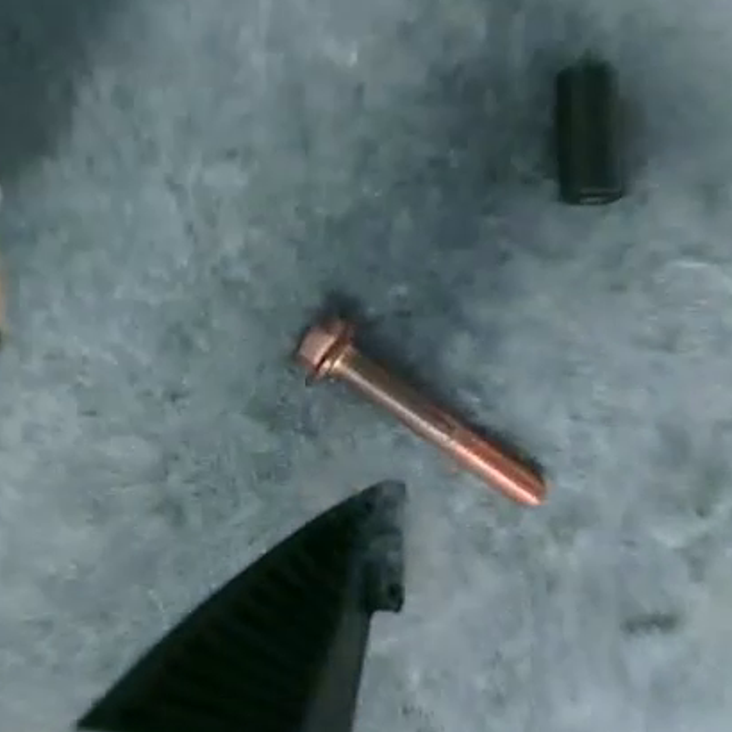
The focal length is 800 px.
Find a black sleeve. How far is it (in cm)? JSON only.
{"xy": [586, 134], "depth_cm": 21.0}
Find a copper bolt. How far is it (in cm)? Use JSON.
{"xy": [418, 411], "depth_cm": 20.5}
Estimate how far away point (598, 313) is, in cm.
22.4
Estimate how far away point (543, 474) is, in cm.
21.9
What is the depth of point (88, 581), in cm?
19.6
